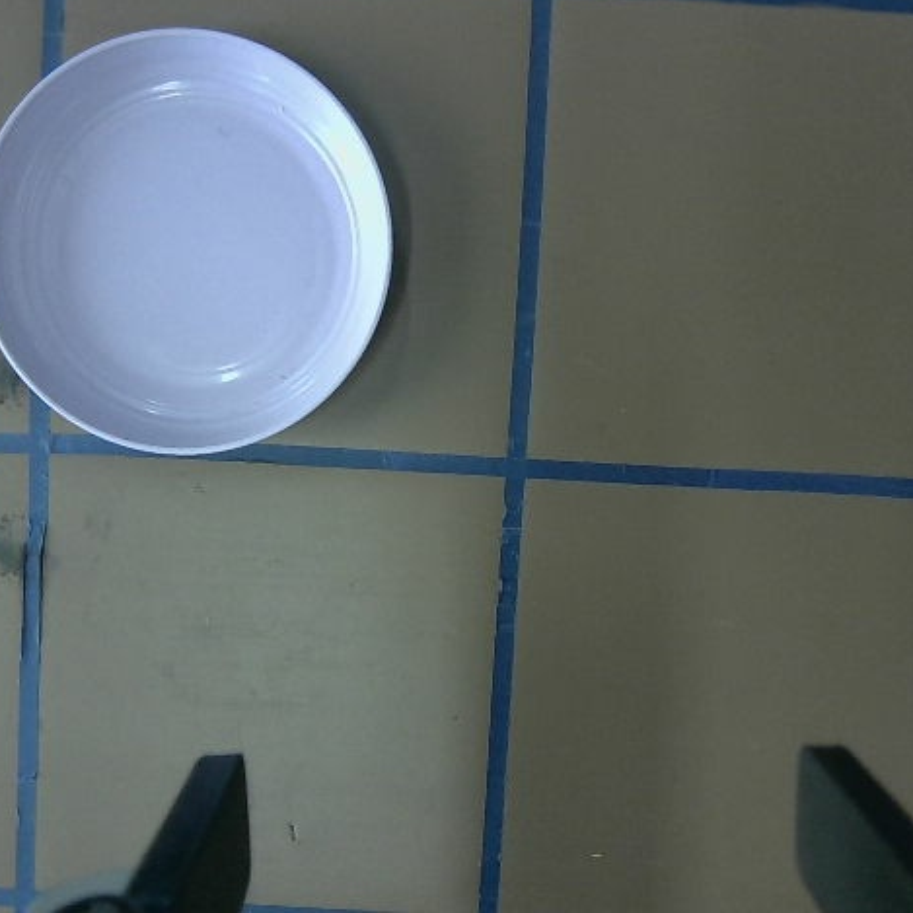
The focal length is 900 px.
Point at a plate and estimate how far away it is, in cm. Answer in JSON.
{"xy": [180, 240], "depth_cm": 44.5}
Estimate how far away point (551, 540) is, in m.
0.454
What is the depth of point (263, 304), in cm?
44.7
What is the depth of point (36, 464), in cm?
45.4
